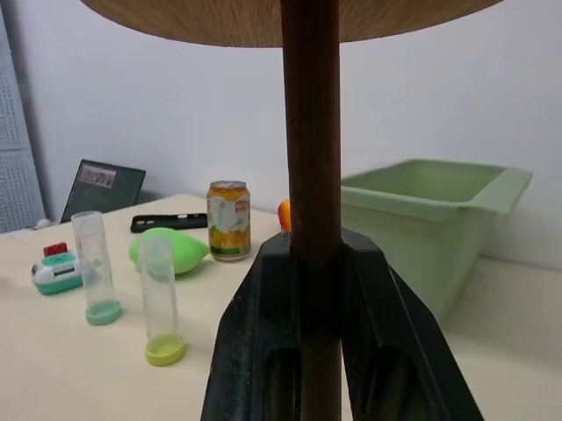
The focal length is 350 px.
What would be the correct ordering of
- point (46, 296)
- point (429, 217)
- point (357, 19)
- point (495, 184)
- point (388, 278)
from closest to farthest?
point (388, 278) → point (357, 19) → point (429, 217) → point (495, 184) → point (46, 296)

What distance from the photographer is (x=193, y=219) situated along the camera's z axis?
66.4cm

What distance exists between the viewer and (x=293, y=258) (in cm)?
7.6

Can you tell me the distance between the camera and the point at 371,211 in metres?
0.309

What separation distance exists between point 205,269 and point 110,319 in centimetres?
15.2

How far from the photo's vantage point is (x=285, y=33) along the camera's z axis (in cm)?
7.5

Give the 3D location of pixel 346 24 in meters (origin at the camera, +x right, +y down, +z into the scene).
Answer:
(0.019, -0.052, 0.096)

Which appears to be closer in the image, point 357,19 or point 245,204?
point 357,19

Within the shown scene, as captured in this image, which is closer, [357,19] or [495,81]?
[357,19]

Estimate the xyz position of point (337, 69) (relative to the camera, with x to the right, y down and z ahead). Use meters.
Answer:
(0.013, -0.030, 0.075)

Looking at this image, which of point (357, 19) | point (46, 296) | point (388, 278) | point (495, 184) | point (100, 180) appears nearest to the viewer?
point (388, 278)

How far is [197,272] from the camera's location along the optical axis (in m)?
0.487

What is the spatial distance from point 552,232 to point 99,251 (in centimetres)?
58.4

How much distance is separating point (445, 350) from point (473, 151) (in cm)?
53.7

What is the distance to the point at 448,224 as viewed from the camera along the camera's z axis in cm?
27.3

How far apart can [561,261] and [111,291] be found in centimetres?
59.0

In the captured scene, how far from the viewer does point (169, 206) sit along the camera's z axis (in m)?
0.774

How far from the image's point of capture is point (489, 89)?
1.588 ft

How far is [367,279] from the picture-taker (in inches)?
2.71

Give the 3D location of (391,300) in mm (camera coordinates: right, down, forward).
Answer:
(21, 17, 64)

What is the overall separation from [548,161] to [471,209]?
0.309 m

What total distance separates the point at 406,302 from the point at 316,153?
0.114ft

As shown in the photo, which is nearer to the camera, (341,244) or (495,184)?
(341,244)
